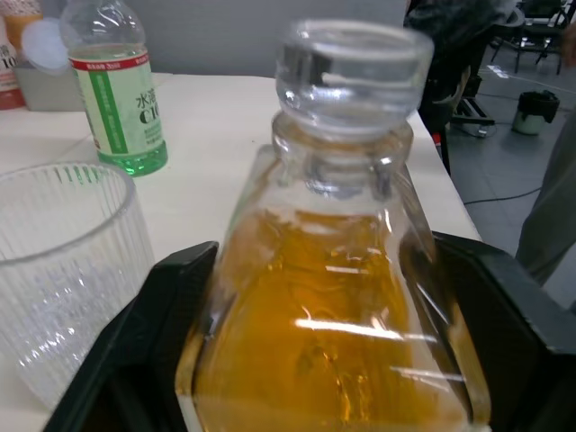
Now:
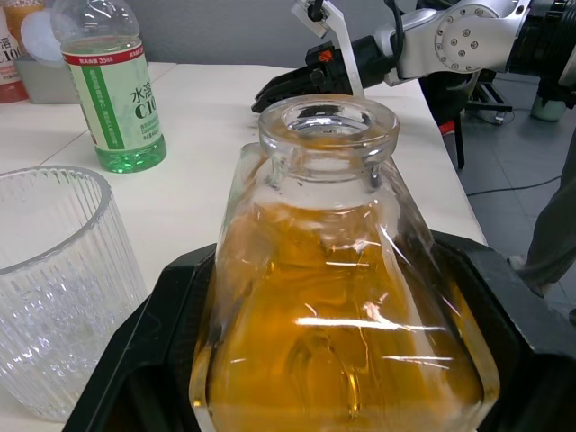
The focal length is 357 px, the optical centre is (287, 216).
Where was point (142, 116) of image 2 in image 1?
[146, 121]
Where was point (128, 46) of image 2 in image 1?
[134, 53]
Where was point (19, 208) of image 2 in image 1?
[40, 202]
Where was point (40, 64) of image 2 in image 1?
[39, 72]
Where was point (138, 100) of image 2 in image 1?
[142, 105]
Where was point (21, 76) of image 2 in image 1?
[19, 84]
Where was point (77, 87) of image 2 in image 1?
[83, 92]
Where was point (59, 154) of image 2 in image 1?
[60, 159]
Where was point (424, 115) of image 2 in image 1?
[416, 124]
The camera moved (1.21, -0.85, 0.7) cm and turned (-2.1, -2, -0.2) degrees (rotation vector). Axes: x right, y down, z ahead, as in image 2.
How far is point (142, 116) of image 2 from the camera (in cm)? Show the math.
In image 1: (146, 121)
Lens distortion: small
Corrected for the turn = (146, 121) rotated by (2.1, 2, 0.2) degrees = (159, 108)
Disparity in x = 159 - 142 = 17 px
Pixels from centre = 159 - 287 = -128 px
Depth = (focal length · move right - pixels from centre · move ahead) / disparity = (357 · 1.21 - (-128) · 0.7) / 17 = (431.97 - (-89.6)) / 17 = 521.57 / 17 = 30.7 cm
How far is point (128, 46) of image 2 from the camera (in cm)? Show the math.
In image 1: (134, 53)
Lens distortion: small
Corrected for the turn = (134, 53) rotated by (2.1, 2, 0.2) degrees = (147, 39)
Disparity in x = 147 - 128 = 19 px
Pixels from centre = 147 - 287 = -140 px
Depth = (focal length · move right - pixels from centre · move ahead) / disparity = (357 · 1.21 - (-140) · 0.7) / 19 = (431.97 - (-98)) / 19 = 529.97 / 19 = 27.9 cm
